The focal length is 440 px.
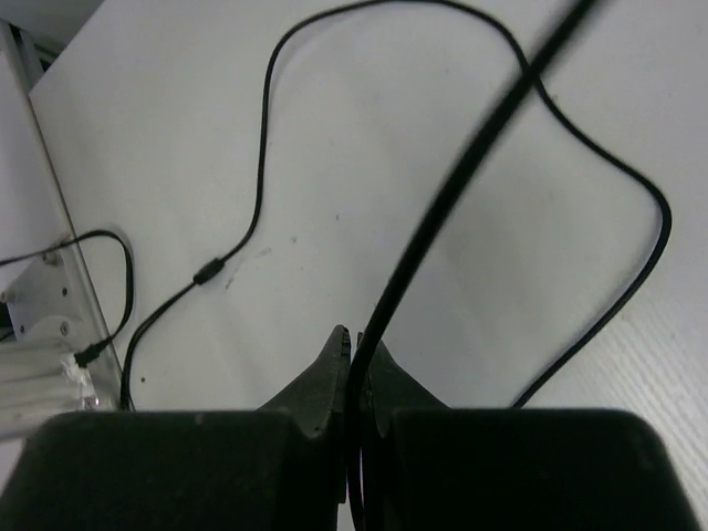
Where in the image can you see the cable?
[443, 211]

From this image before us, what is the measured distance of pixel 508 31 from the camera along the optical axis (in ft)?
0.686

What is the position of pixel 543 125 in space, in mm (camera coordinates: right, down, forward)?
(86, -66, 201)

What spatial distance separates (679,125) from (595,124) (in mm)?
31

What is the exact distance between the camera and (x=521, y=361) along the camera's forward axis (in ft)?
0.655

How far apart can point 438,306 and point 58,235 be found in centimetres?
30.2

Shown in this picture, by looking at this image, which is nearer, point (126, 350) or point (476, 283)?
point (476, 283)

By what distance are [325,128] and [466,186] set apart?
0.090 metres

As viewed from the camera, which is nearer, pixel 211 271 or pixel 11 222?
pixel 211 271

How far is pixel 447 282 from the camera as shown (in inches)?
8.49

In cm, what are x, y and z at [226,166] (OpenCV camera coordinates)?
(-8.5, -6.5, 27.8)

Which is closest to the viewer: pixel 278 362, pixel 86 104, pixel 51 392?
pixel 278 362

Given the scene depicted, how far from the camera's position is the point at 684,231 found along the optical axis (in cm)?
17.7

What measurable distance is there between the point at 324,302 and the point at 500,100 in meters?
0.137

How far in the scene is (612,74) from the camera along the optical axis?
0.625 ft

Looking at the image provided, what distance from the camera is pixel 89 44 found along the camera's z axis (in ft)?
1.127

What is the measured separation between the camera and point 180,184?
29.3cm

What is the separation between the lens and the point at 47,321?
1.029 ft
